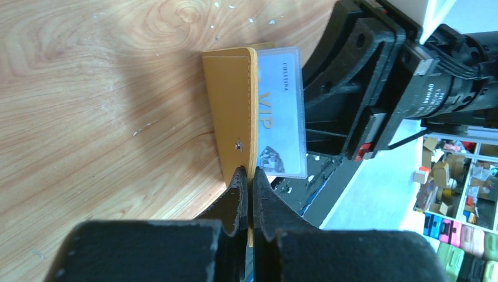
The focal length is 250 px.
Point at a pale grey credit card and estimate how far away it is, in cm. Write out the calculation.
Location: (281, 101)
Edges: (281, 48), (281, 176)
Apparent size = 176 - 48 = 128 px
True size ≈ 7.8 cm
Depth = focal length · true size / apparent size = 250 · 7.8 / 128 = 15.2 cm
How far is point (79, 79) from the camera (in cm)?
12.8
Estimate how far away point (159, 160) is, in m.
0.167
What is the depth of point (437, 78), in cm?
15.6
